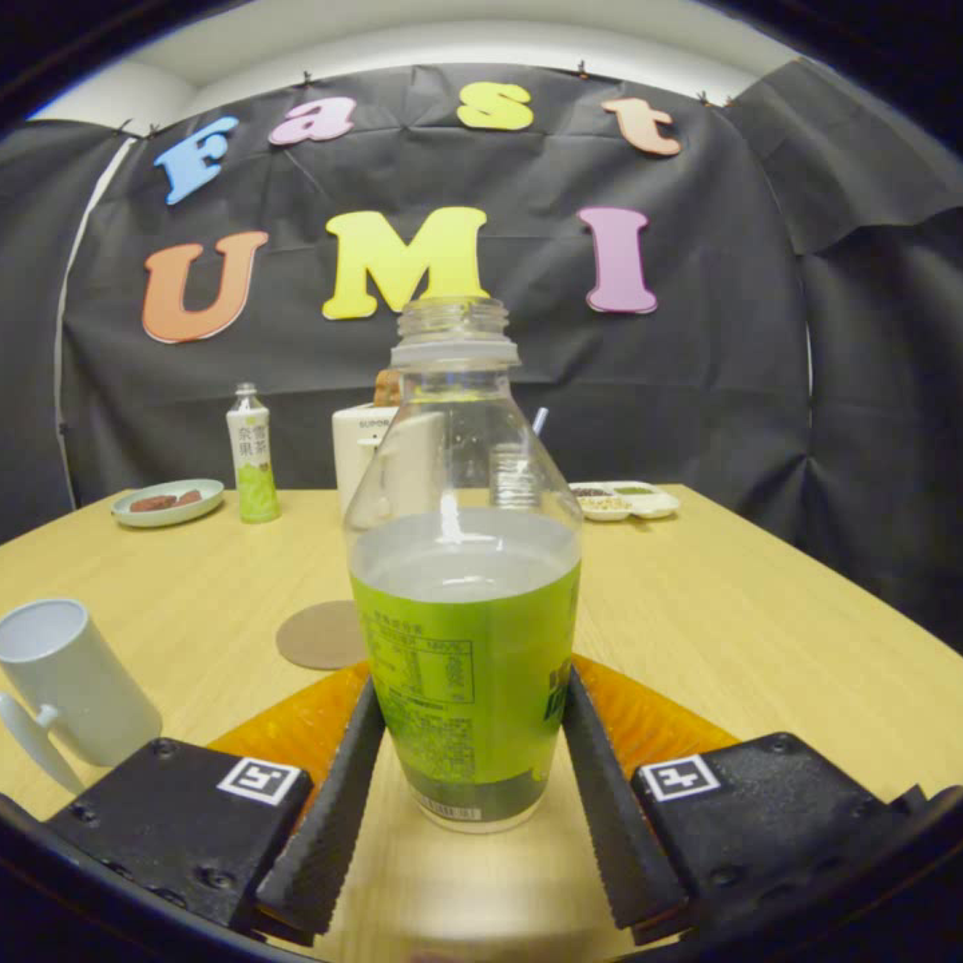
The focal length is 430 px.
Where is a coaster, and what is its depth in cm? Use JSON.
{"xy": [318, 637], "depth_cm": 28.2}
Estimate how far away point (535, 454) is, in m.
0.106
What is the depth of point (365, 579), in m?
0.099
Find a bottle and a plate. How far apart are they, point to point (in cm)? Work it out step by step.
Bottle: pixel (460, 516), depth: about 9.6 cm
Plate: pixel (139, 519), depth: about 48.1 cm
Offset across the image: about 48.6 cm
Depth offset = 48.1 - 9.6 = 38.5 cm
Straight-line distance = sqrt(offset across the image^2 + depth offset^2) = sqrt(48.6^2 + 38.5^2) = 62.0 cm
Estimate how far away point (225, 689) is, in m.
0.208
